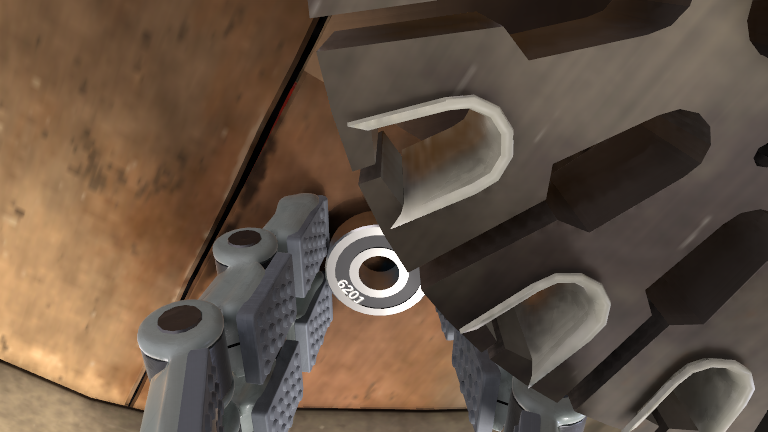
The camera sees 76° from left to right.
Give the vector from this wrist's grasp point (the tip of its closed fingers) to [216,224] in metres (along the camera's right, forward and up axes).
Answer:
(-0.050, 0.006, 0.015)

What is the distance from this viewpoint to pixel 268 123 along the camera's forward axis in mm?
144

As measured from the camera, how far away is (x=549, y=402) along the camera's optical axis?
91 millimetres

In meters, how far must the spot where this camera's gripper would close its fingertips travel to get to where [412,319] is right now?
0.029

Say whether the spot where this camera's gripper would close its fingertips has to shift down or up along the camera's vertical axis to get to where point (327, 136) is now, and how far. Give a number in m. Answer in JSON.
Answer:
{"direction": "up", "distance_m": 0.040}

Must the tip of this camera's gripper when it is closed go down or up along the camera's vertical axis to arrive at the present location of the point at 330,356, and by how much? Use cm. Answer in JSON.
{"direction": "down", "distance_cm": 3.2}

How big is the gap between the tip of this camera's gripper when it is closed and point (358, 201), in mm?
23

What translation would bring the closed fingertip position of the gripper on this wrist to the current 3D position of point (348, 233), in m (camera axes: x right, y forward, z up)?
(-0.009, -0.005, 0.013)

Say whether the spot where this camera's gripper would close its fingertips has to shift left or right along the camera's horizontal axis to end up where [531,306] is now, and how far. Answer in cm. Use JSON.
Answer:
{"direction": "right", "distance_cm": 1.9}

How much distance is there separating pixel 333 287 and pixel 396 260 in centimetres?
2.1

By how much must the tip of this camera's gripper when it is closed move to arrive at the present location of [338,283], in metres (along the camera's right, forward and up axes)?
(-0.012, 0.002, -0.003)

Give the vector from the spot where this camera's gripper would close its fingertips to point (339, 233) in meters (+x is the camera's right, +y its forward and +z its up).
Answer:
(-0.012, -0.001, 0.012)

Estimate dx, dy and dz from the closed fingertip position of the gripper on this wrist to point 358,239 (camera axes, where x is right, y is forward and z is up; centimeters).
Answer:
(-0.6, -0.4, 1.1)

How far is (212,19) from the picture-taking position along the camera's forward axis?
123 millimetres

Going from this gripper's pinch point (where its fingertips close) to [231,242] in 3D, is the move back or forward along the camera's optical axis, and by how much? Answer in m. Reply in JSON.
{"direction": "back", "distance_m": 0.030}

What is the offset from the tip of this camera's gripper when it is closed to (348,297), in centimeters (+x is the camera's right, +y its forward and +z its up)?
(-0.9, 0.5, -0.7)

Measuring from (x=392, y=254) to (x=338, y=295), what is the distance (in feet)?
0.072

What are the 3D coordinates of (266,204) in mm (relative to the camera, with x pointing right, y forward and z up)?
(-35, 146, 3)

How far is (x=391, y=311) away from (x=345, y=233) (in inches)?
1.17

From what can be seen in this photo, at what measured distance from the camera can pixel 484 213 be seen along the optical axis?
0.046 m
